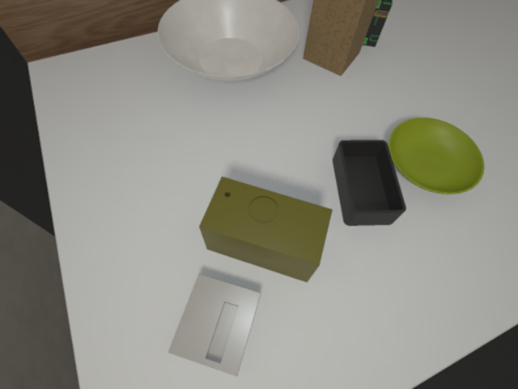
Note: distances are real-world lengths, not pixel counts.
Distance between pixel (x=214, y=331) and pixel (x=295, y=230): 5.5 inches
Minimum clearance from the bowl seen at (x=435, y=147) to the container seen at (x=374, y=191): 0.2 inches
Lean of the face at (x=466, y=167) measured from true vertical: 51 deg
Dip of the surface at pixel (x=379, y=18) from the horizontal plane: 90 deg
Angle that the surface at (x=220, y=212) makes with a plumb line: 90 deg
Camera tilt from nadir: 29 deg
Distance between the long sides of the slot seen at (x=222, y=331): 0.7 inches
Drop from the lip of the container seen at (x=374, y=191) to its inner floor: 1.4 inches
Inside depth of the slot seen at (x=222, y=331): 0.3 inches
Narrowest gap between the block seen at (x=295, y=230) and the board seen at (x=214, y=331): 1.3 inches
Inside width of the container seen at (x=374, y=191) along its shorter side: 2.5 inches
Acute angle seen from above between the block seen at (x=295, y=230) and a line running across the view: 18 deg
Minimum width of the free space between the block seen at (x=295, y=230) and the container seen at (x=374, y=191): 1.6 inches
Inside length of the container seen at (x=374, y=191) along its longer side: 4.2 inches
